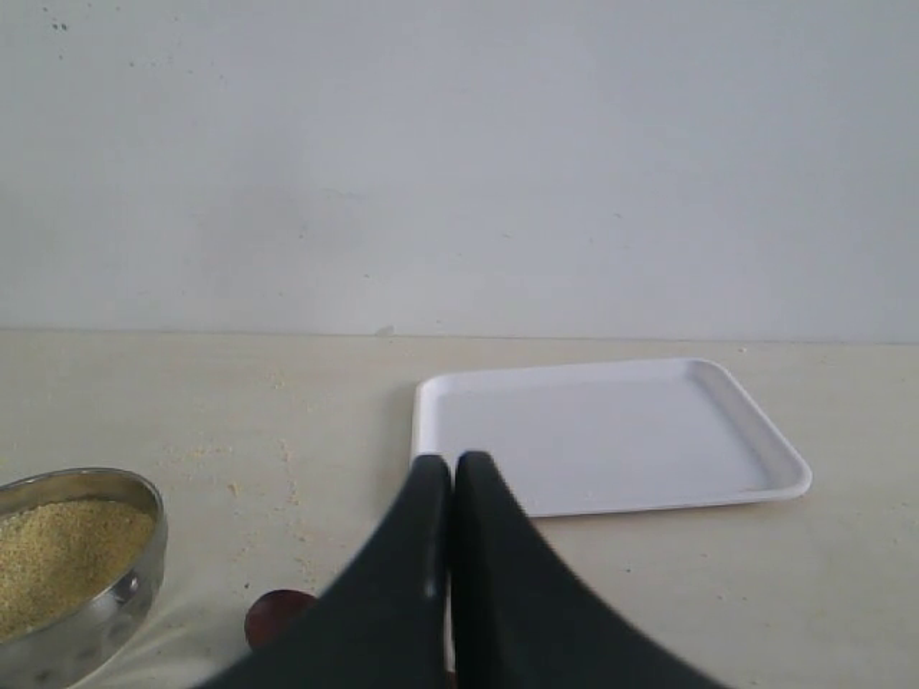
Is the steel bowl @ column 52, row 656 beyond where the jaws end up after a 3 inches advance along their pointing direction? yes
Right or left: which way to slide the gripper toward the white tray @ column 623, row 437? right
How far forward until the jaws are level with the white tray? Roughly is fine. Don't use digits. fourteen inches
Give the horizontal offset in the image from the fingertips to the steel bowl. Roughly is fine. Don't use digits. left: seven inches
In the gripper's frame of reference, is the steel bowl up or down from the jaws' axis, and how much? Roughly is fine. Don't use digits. down: seven inches
